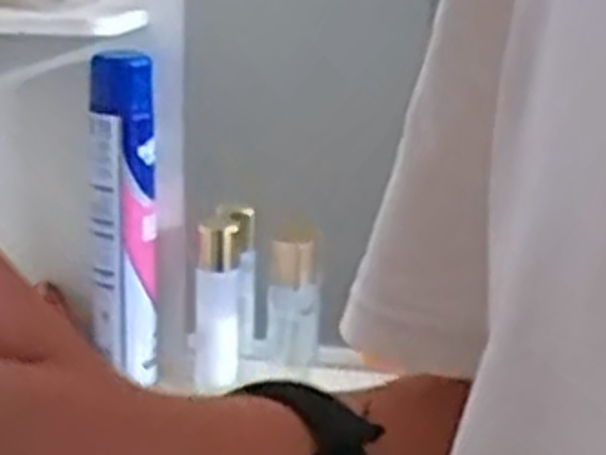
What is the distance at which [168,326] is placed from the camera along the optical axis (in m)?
1.151

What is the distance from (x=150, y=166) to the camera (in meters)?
1.092

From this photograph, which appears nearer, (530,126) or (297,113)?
(530,126)

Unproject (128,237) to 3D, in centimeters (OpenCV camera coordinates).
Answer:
(-16.3, 0.9, 109.4)

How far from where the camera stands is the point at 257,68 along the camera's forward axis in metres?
1.526

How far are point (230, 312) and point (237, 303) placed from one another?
1.2 centimetres

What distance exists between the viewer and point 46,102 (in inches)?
44.26

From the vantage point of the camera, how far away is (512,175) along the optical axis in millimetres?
305

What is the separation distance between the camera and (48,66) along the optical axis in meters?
1.108

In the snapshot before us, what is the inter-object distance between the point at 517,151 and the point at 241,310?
84.7 centimetres

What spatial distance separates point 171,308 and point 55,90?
23.8cm

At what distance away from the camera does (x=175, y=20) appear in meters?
1.092

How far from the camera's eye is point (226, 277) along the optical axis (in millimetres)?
1116

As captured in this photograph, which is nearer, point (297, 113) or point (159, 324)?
point (159, 324)

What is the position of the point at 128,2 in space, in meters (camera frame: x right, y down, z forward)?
(-0.156, -0.199, 1.057)

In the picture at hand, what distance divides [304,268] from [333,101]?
58.6 centimetres

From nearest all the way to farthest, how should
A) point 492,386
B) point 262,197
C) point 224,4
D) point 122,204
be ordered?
1. point 492,386
2. point 122,204
3. point 224,4
4. point 262,197

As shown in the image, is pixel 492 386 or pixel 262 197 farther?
pixel 262 197

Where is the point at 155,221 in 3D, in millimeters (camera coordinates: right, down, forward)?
(-138, -6, 1105)

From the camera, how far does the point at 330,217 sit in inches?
66.56

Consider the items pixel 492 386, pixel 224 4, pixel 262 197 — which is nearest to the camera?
pixel 492 386

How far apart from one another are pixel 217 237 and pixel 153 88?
0.147 meters

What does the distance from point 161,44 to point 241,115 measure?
46.8 cm
